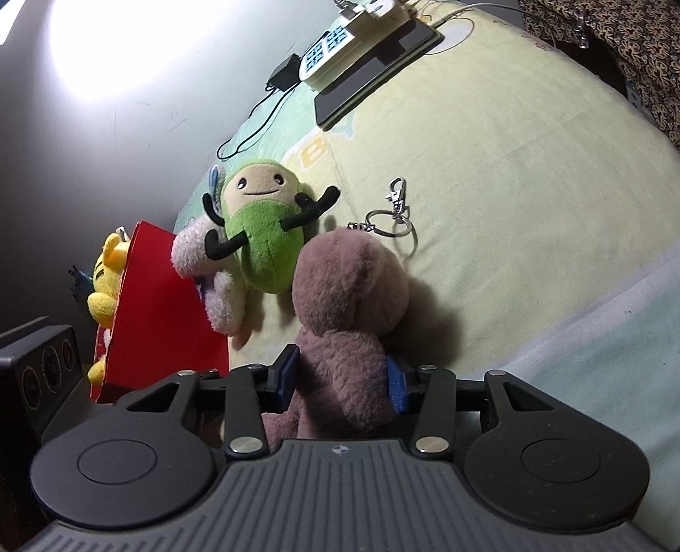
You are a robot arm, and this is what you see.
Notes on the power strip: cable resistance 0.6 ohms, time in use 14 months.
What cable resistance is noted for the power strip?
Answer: The noted cable resistance is 0.6 ohms.
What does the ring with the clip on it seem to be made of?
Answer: It seems to be made of shiny metal.
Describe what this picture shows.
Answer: A black gripper is around a fuzzy dusty-pink plush toy on a pale printed sheet, with a green doll, other soft toys, a red box and a white power strip nearby.
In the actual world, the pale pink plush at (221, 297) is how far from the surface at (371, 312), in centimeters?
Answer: ~18.2 cm.
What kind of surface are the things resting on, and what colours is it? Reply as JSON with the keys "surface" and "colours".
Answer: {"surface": "printed cloth sheet", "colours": ["pale yellow", "pale green"]}
